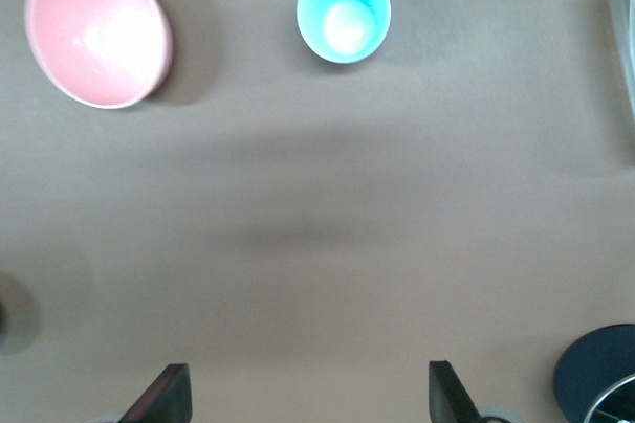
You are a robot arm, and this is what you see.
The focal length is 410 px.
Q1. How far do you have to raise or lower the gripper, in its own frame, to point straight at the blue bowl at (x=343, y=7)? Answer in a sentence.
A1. Moving 24.1 centimeters up aligns it.

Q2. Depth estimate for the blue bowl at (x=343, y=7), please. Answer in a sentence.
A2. It's 39.9 centimeters away.

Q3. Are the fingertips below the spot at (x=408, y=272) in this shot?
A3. Yes.

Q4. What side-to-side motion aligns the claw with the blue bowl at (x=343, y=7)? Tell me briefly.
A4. Should be 1.8 centimeters to the right.

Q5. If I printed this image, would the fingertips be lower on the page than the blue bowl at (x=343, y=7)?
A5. Yes.

